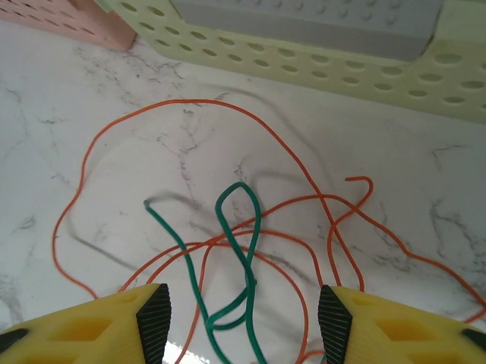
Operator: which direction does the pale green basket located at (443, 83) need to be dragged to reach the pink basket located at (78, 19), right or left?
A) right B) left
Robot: B) left
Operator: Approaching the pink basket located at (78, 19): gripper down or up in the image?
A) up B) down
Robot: A) up
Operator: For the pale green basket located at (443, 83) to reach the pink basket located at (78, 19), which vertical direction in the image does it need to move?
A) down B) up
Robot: B) up
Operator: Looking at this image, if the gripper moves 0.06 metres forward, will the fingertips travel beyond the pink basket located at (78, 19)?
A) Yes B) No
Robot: B) No
